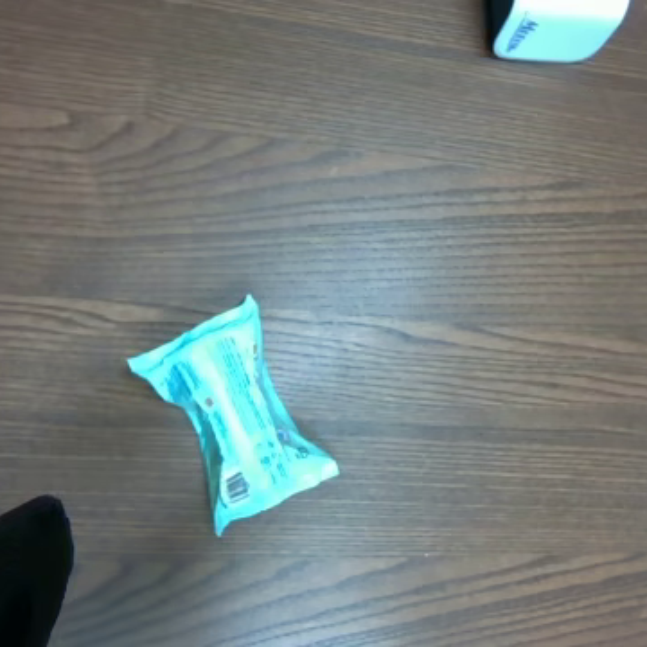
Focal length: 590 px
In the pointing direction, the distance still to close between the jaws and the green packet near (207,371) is 23 centimeters.
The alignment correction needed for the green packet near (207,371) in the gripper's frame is 10 centimeters to the left and 11 centimeters down.
